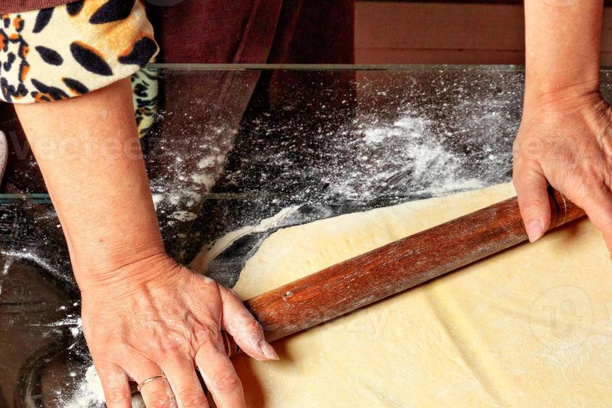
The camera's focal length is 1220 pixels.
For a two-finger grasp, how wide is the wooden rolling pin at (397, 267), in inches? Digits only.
1.5
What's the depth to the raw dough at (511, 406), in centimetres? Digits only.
92.9
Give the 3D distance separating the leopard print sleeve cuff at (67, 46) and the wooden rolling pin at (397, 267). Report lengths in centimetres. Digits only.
30.3
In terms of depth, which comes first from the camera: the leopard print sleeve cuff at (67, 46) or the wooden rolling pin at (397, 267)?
leopard print sleeve cuff
